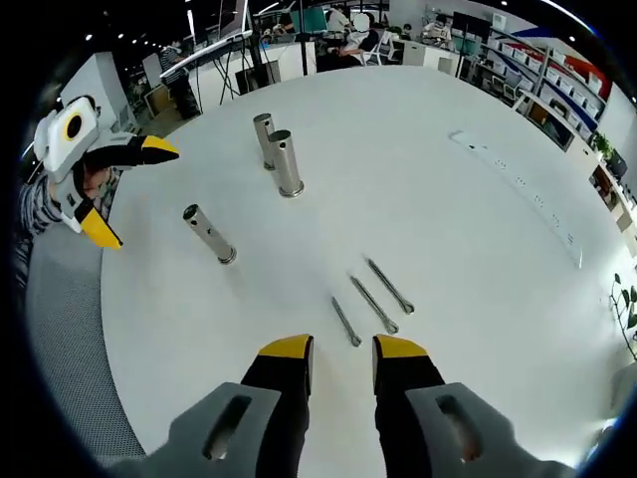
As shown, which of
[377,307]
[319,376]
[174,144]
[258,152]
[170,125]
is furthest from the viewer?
[170,125]

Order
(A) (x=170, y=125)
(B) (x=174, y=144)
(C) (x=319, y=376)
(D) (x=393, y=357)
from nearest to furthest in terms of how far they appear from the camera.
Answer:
(D) (x=393, y=357) < (C) (x=319, y=376) < (B) (x=174, y=144) < (A) (x=170, y=125)

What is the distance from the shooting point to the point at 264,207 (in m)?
0.196

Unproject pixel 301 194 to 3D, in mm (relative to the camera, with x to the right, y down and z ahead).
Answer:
(-30, -49, 202)

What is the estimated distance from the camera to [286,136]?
5.90 inches

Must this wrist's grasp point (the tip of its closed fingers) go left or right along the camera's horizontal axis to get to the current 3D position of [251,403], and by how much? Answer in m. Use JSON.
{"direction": "left", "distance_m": 0.030}

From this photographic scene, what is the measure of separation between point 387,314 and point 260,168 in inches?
8.09

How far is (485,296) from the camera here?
5.52 inches

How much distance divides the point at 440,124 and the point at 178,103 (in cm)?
380.2

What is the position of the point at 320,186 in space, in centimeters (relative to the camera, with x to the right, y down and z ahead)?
(-1.0, -5.8, 20.6)

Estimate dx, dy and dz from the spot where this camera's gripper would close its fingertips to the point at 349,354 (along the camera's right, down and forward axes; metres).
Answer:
(0.008, 0.012, 0.002)

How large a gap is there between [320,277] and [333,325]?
0.038 meters

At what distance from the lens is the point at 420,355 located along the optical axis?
0.077 metres

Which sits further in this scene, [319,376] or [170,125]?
[170,125]

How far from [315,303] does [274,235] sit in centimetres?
7.0

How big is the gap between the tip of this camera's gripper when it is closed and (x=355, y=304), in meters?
0.031

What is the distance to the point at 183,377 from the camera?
0.114 meters

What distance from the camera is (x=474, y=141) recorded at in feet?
0.855

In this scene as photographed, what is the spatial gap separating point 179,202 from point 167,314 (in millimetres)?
142

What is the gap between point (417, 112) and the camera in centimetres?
30.5

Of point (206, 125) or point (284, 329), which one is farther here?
point (206, 125)

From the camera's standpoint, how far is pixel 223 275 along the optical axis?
0.161 meters

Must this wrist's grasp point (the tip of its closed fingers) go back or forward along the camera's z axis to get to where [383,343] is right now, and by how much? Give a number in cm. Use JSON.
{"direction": "back", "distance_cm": 3.3}

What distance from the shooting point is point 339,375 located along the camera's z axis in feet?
0.395

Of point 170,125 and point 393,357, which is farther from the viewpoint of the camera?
point 170,125

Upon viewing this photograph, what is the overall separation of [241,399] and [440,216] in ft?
0.670

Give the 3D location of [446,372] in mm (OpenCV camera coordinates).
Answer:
(82, 92, 114)
